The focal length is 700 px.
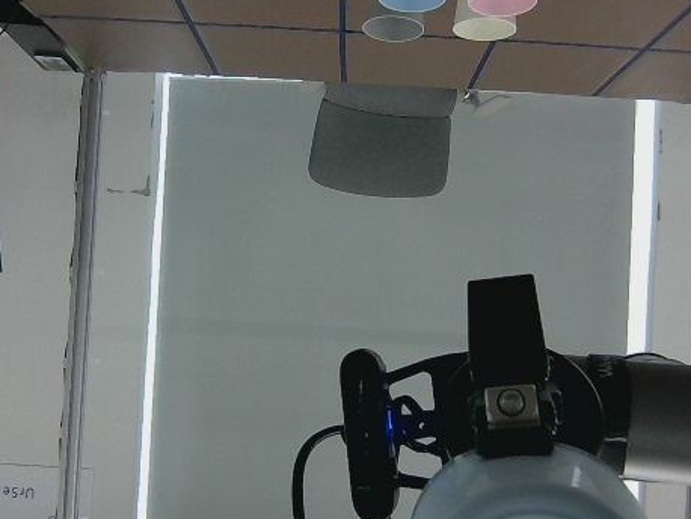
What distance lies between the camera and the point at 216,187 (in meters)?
2.480

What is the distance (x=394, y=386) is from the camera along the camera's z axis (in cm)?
37.7

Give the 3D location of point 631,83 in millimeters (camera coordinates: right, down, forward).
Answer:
(517, -318, 1283)

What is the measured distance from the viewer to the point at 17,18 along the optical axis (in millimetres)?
1153

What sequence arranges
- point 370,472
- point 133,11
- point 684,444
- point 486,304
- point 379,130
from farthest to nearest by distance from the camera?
point 379,130 → point 133,11 → point 684,444 → point 370,472 → point 486,304

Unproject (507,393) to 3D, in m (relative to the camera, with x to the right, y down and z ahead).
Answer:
(0.056, 0.046, 0.242)

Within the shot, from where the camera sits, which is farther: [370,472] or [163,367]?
[163,367]

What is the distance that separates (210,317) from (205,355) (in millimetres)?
133

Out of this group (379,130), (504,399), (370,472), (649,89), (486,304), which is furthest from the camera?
(379,130)

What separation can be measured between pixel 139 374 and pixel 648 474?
2.245 meters

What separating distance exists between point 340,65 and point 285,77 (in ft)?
0.424

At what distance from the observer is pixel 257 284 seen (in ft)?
8.066

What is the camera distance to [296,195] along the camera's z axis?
2.467 metres

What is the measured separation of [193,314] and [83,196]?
1189 mm

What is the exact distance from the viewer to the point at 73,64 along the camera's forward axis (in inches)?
52.76

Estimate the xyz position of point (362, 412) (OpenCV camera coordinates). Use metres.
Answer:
(0.009, 0.079, 0.356)

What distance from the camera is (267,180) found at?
8.115 ft

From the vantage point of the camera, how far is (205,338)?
8.058 ft

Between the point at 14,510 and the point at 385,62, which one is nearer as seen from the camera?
the point at 385,62

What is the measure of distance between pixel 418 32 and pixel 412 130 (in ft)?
4.000

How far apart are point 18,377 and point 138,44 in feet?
5.460

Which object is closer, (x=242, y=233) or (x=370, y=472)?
(x=370, y=472)

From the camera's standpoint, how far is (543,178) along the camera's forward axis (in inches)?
96.37
